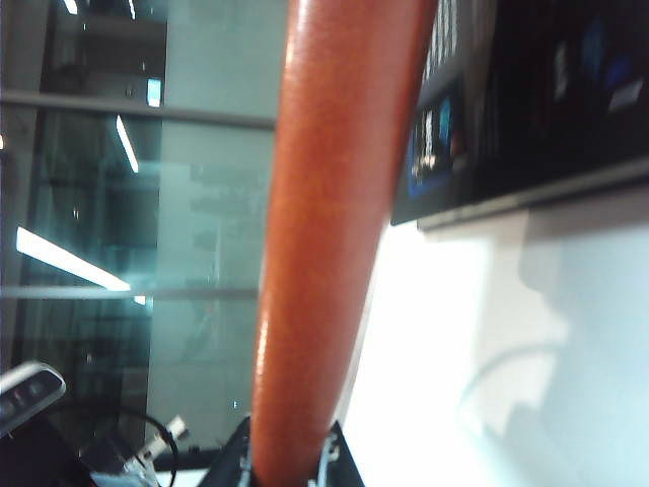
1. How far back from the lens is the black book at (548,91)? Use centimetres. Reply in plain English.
The black book at (548,91) has a depth from the camera of 15.5 centimetres.
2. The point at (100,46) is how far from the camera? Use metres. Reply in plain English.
Relative to the camera, the point at (100,46) sits at a depth of 3.049 metres.
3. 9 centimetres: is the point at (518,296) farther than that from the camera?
yes
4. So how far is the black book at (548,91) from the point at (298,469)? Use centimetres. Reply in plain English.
The black book at (548,91) and the point at (298,469) sit about 14.1 centimetres from each other.
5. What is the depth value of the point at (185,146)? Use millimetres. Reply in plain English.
The distance between the lens and the point at (185,146) is 2918 millimetres.
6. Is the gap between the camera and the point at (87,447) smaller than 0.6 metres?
yes
